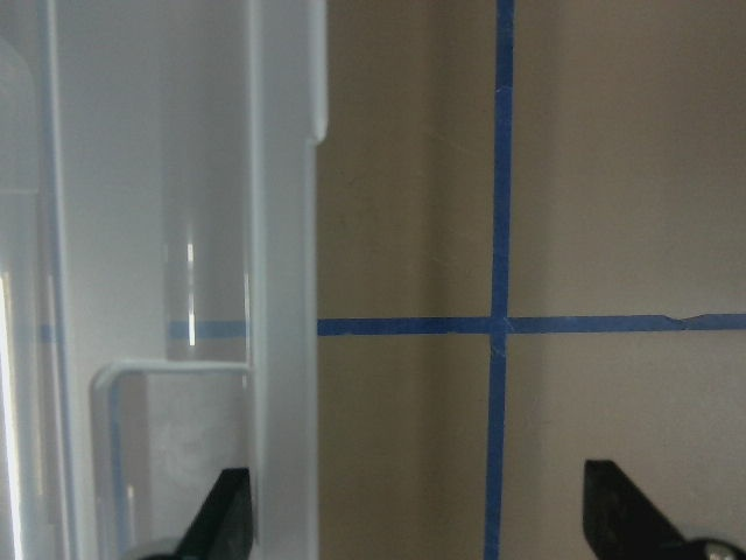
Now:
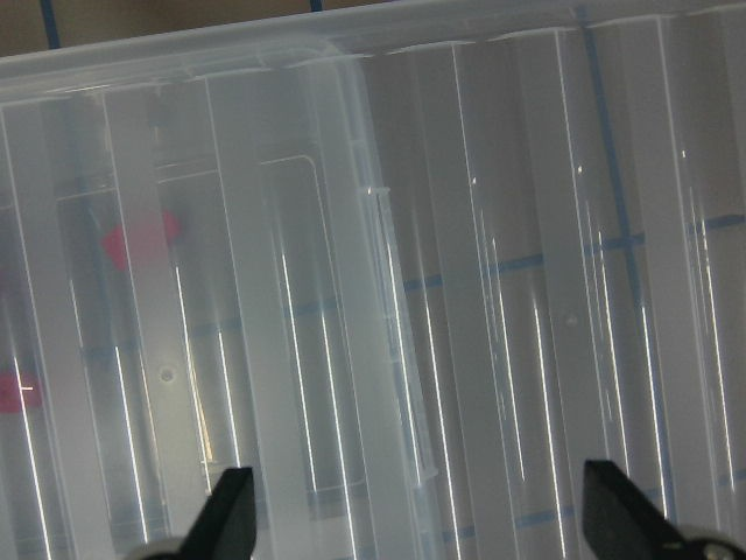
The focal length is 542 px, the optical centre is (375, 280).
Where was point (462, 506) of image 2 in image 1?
out of view
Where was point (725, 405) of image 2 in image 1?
out of view
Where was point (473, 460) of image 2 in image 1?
out of view
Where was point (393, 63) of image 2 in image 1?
out of view
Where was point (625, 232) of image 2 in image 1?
[499, 311]
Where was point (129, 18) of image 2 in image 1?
out of view
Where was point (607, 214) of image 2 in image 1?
[478, 278]
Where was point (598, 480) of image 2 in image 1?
on the gripper
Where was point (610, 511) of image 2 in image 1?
on the gripper
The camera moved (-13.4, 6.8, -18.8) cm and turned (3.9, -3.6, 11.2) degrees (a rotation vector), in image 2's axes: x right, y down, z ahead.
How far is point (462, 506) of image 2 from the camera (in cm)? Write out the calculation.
Match in image 1: out of view, so can't triangulate
Depth ≈ 51.3 cm
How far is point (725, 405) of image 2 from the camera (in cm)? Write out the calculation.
Match in image 1: out of view, so can't triangulate
Depth ≈ 51.2 cm
